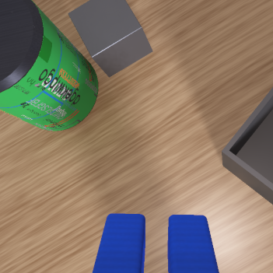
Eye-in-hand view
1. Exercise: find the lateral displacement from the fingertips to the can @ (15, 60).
left: 8.5 cm
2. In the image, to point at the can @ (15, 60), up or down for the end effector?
up
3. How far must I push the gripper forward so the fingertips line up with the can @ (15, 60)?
13.0 cm
